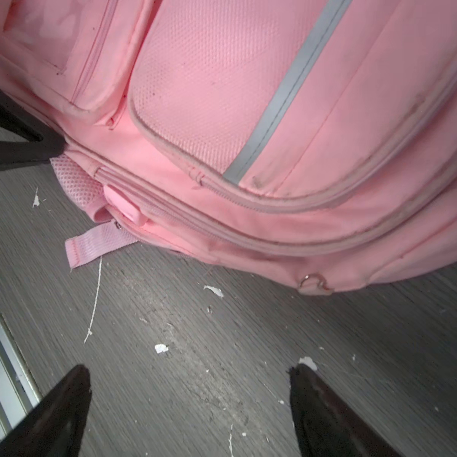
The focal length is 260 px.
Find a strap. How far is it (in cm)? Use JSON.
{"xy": [109, 237], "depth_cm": 23.2}
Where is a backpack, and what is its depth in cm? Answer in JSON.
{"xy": [325, 145], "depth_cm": 11.5}
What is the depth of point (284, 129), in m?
0.120
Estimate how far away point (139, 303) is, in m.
0.213
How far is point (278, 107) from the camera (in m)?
0.120
